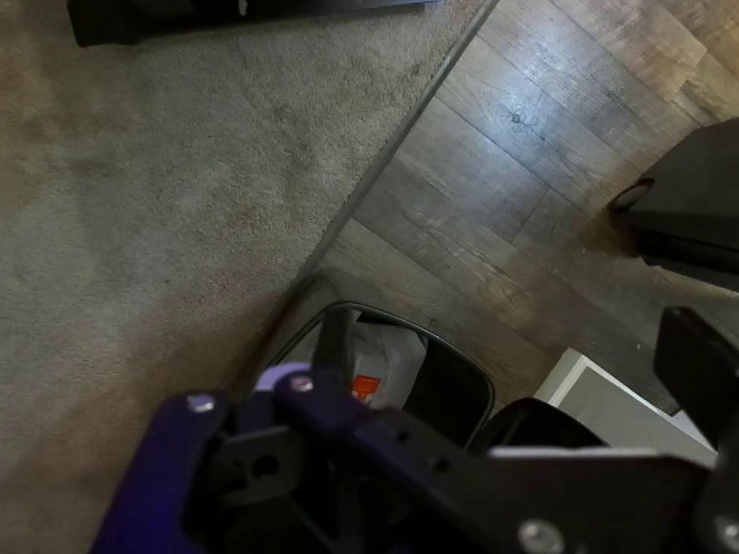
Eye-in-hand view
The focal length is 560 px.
Let me know the depth of point column 293, row 214. [cm] About 118.3 cm
How far away does point column 115, row 403 sit from the point where this was shot (cm)? About 119.5 cm
Now find how far point column 122, row 255 is from point column 141, row 171. [cm] About 16.9 cm
What distance separates point column 275, row 161 from point column 285, row 93 (cm)? About 13.7 cm
How far apart, point to point, are point column 115, row 403 and point column 293, row 214 (cm)? About 53.4 cm
i need the depth for point column 141, row 171
[cm] About 113.8 cm
Judge whether point column 122, row 255 lies more than 200 cm away from the camera. No
camera to point column 285, row 93 distance pls
[cm] About 114.4 cm
